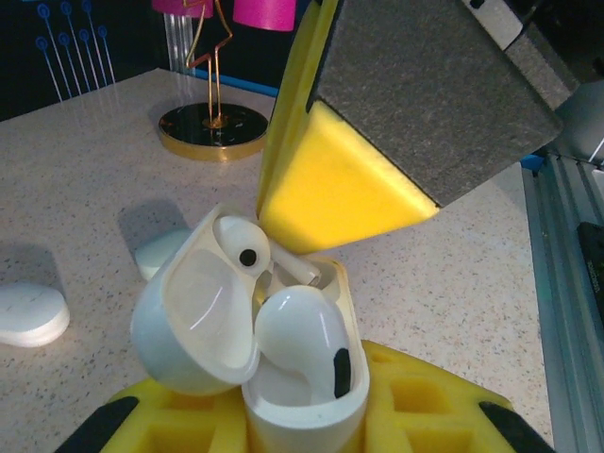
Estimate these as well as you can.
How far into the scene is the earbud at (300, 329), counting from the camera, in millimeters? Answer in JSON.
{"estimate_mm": 58}
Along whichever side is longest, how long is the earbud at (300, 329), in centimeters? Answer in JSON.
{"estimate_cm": 1.9}
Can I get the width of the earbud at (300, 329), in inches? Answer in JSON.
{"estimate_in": 0.5}
